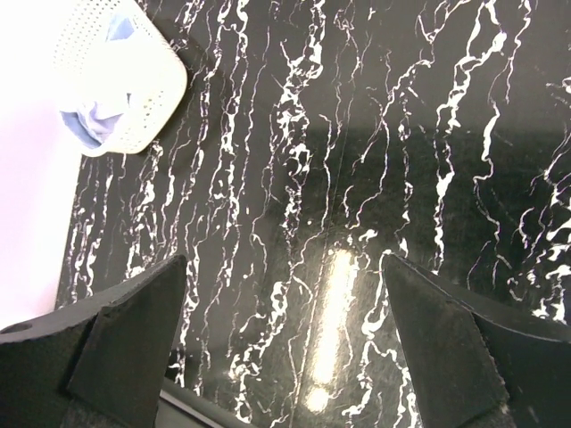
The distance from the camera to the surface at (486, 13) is 15.0 inches.
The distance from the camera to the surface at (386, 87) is 16.9 inches.
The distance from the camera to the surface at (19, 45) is 25.9 inches.
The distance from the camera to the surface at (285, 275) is 18.6 inches.
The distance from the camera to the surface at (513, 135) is 14.1 inches.
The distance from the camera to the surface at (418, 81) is 16.1 inches.
